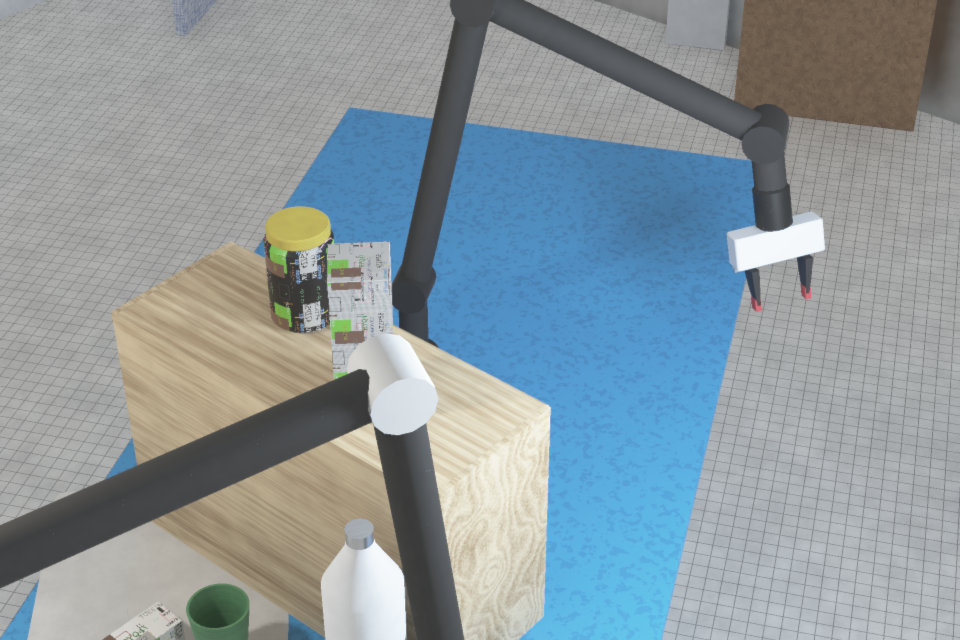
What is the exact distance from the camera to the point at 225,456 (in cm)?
139.5

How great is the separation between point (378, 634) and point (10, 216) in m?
2.652

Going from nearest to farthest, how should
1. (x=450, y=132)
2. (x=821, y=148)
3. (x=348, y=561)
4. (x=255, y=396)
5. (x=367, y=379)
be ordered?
(x=367, y=379), (x=348, y=561), (x=255, y=396), (x=450, y=132), (x=821, y=148)

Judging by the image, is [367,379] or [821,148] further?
[821,148]

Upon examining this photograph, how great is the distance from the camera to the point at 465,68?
2.079m

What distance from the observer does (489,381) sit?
1.862m

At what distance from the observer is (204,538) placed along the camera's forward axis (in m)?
2.082

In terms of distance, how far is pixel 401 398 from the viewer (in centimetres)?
143.3

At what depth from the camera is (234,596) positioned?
1942 millimetres

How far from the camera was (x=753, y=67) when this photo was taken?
4.431 m

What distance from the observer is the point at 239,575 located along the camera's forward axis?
206.7cm

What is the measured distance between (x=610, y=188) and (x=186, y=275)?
0.986 m

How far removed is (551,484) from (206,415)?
51.5cm

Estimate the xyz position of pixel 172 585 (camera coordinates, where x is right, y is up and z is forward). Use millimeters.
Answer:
(-384, -332, 2067)

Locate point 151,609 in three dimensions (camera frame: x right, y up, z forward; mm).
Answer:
(-394, -347, 1981)

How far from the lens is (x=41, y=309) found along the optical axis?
3791mm

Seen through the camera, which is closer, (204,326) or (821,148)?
(204,326)

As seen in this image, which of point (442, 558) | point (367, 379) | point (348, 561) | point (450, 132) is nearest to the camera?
point (367, 379)

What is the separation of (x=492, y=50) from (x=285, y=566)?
3.031m

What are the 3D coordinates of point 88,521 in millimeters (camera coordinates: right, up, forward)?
(-322, -166, 1360)

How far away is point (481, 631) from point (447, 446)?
0.264 m

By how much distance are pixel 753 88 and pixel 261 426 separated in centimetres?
327.4

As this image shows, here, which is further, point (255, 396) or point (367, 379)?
point (255, 396)
